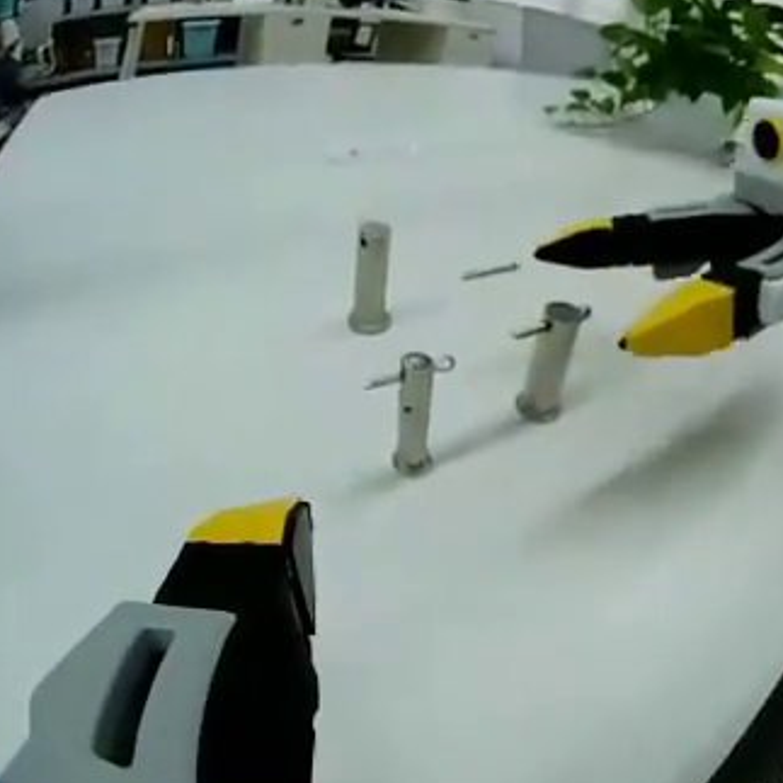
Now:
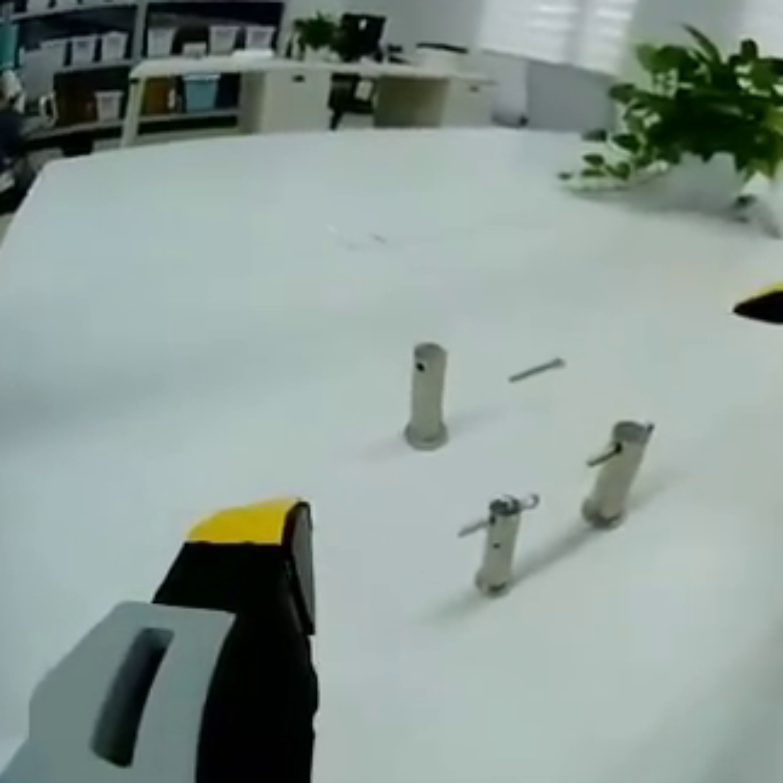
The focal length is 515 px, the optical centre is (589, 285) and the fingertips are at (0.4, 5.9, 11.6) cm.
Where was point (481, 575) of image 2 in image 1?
[398, 454]
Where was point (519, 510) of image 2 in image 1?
[433, 369]
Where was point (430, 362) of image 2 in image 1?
[373, 237]
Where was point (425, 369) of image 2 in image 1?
[368, 245]
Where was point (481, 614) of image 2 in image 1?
[396, 492]
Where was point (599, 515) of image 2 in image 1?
[533, 408]
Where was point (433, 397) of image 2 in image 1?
[376, 276]
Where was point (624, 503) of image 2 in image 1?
[558, 396]
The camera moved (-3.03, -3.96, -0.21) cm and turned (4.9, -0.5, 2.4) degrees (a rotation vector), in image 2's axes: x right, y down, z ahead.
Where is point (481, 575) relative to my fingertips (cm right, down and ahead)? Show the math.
In image 1: (398, 454)
Lens distortion: large, but it mostly cancels out here
Corrected for the turn = (398, 454) rotated by (-4.9, 0.5, -2.4) degrees = (405, 512)
Parallax in x = 405 - 481 = -76 px
Pixels from centre = 405 - 589 = -184 px
Depth = (focal length × move right - pixels from centre × move ahead) / parallax = (515 × (-3.03) - (-184) × (-0.21)) / (-76) = (-1560.45 - 38.64) / (-76) = -1599.09 / (-76) = 21.0 cm
Right of the camera ≈ -5.1 cm
Down from the camera ≈ 13.6 cm
Offset = (right, down, depth) - fingertips = (-5.1, 13.6, 21.0) - (0.4, 5.9, 11.6) = (-5.5, 7.7, 9.4) cm
Between the fingers? no
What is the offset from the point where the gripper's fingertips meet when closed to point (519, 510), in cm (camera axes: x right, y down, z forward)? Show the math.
In image 1: (433, 369)
Lens distortion: too large to triangulate
Depth by eye ≈ 19.2 cm
Right of the camera ≈ -2.8 cm
Down from the camera ≈ 9.1 cm
Offset = (right, down, depth) - fingertips = (-2.8, 9.1, 19.2) - (0.4, 5.9, 11.6) = (-3.2, 3.2, 7.6) cm
Between the fingers? no
